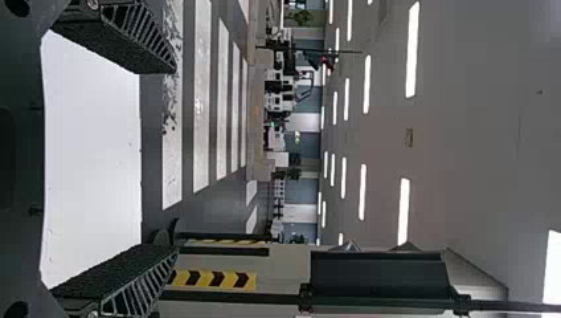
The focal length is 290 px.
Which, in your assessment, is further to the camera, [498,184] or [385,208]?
[385,208]

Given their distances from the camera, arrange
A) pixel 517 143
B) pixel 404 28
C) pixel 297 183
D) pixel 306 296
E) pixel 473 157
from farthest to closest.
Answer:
pixel 297 183
pixel 404 28
pixel 473 157
pixel 517 143
pixel 306 296

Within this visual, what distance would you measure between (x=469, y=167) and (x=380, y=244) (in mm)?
2868

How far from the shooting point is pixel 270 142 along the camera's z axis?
375.10 inches

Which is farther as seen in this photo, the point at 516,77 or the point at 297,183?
the point at 297,183

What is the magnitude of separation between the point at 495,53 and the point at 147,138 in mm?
2848

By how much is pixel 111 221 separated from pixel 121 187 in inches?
2.40

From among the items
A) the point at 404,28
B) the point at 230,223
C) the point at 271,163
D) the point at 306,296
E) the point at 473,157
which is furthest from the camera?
the point at 271,163

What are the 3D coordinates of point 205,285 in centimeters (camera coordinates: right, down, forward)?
(-61.0, 98.3, 220.1)

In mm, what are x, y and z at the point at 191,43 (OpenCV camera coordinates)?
(-942, -1152, 2875)

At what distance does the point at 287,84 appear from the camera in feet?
31.92

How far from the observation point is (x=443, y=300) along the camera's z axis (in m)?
1.39

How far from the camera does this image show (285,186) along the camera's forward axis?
12.60 meters

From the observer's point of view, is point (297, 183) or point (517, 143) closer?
point (517, 143)

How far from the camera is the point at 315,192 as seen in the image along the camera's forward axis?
12.45 metres

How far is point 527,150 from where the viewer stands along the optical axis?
2003 mm

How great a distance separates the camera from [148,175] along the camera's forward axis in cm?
211.6

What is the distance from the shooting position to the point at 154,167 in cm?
219.0

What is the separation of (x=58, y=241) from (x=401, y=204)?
4.31 metres

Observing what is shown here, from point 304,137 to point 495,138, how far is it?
10.04m

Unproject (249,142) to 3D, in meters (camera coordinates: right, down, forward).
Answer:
(-0.833, -0.358, 6.742)

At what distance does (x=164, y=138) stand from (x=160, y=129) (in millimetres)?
104

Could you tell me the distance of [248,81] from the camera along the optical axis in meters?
6.41
